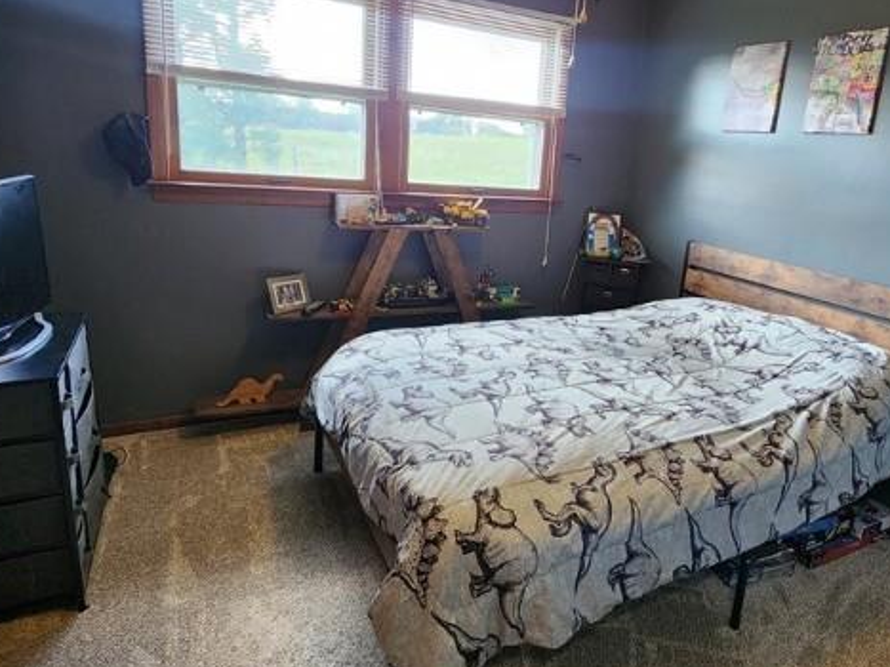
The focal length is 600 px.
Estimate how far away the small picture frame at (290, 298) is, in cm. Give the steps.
Opposite edges: (265, 295), (310, 295)
Physical size: about 22.8 cm
Apparent size = 310 - 265 = 45 px
Depth = focal length * physical size / apparent size = 600 * 22.8 / 45 = 304.0 cm
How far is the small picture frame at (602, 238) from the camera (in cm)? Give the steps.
Opposite edges: (601, 212), (601, 259)
Physical size: about 30.5 cm
Apparent size = 259 - 212 = 47 px
Depth = focal length * physical size / apparent size = 600 * 30.5 / 47 = 389.4 cm
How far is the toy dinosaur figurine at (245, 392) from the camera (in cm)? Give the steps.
Opposite edges: (215, 408), (282, 374)
Physical size: about 38.1 cm
Apparent size = sqrt((282 - 215)^2 + (408 - 374)^2) = 75 px
Depth = focal length * physical size / apparent size = 600 * 38.1 / 75 = 304.8 cm
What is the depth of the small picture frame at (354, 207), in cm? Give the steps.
Opposite edges: (333, 209), (381, 209)
Physical size: about 25.6 cm
Apparent size = 381 - 333 = 48 px
Depth = focal length * physical size / apparent size = 600 * 25.6 / 48 = 320.0 cm
